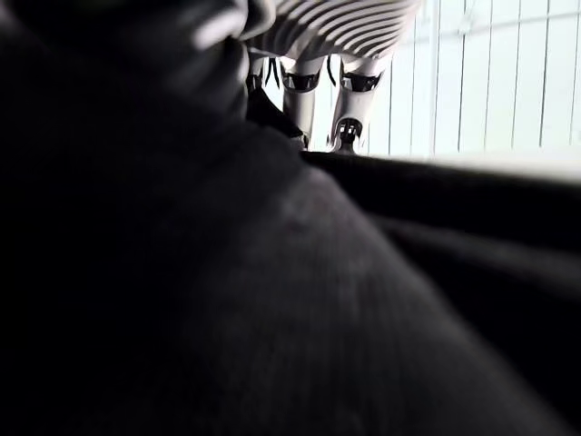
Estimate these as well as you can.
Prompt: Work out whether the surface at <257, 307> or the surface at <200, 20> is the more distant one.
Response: That would be the surface at <200, 20>.

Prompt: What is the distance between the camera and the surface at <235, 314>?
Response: It's roughly 3.3 centimetres from the lens.

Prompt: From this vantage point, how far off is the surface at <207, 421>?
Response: Approximately 4.5 centimetres.

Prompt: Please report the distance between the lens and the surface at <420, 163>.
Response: 4.4 centimetres.

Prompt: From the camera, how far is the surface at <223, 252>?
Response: 3.9 centimetres from the camera.

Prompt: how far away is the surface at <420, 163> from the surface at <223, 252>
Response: Best guess: 3.3 centimetres.

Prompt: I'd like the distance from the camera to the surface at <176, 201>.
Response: That's 4.7 centimetres.

